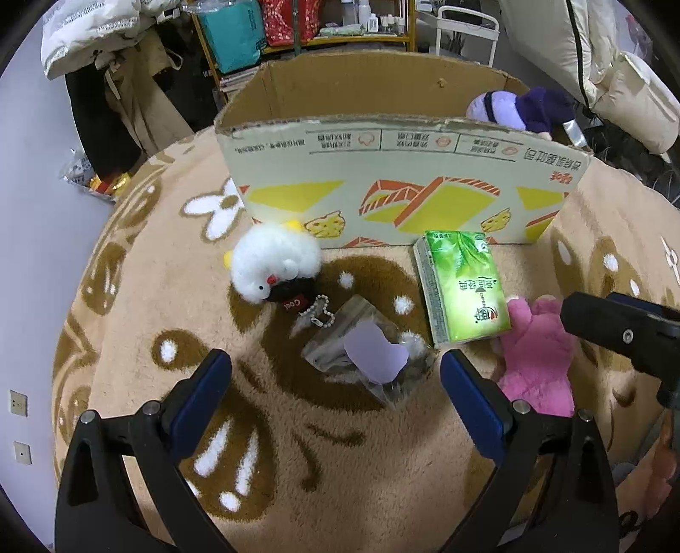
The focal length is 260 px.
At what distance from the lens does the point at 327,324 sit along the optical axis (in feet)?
0.589

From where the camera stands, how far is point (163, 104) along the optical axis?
0.610 m

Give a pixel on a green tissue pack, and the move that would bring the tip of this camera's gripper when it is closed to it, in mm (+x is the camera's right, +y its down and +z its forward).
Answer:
(463, 285), offset (77, -30, 16)

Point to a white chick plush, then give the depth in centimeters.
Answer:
[272,262], 15.5 centimeters

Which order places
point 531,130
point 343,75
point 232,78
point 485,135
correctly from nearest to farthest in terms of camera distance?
point 485,135, point 531,130, point 343,75, point 232,78

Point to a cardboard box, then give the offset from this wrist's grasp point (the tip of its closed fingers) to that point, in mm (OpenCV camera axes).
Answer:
[399, 191], offset (37, -85, 15)

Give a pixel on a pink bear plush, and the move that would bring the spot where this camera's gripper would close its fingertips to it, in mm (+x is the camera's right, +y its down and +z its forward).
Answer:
(540, 357), offset (127, 15, -9)

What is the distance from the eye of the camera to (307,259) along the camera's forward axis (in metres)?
0.157

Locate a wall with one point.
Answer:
(25, 212)

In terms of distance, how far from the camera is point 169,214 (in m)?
0.246

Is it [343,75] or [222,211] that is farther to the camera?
[222,211]

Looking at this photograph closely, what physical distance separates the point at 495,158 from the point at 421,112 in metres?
0.147

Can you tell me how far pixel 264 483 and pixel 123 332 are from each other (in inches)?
7.19

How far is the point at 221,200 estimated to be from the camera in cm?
24.4

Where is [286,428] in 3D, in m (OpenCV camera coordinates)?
(-0.033, 0.098, 0.149)

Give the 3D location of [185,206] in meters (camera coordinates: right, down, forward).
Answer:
(-0.166, -0.079, 0.247)

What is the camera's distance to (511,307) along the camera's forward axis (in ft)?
0.497

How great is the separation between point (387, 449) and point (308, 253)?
134 millimetres

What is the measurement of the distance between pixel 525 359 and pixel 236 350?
19.5 centimetres

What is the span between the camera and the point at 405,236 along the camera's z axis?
0.607 ft

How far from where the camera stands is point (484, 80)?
17.5 centimetres

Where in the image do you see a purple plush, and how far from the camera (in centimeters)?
[522,111], 12.9 centimeters

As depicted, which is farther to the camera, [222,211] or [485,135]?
[222,211]
